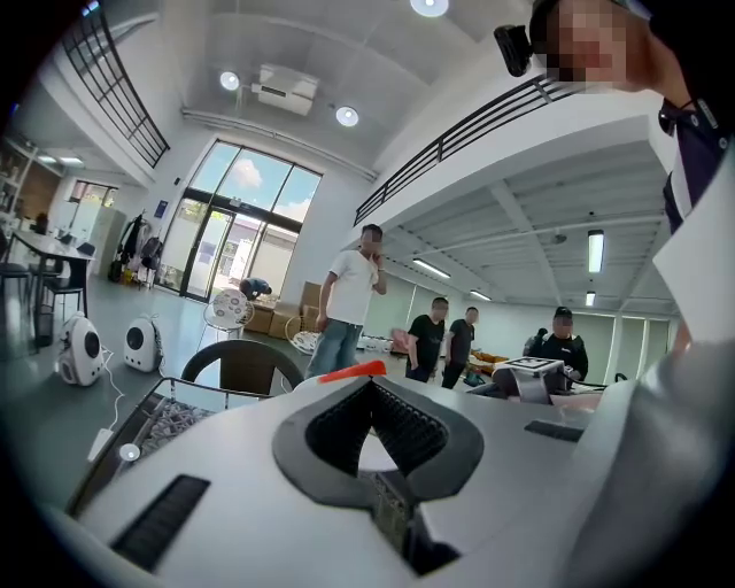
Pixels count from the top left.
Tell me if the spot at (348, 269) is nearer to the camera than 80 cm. No
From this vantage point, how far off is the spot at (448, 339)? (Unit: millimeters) 2412 mm from the camera.
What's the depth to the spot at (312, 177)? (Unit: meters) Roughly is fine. It's 4.13 m away.
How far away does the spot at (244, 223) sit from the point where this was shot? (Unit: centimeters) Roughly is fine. 345 cm or so.
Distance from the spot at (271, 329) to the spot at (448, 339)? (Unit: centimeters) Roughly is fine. I get 294 cm.
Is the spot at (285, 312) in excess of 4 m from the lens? No
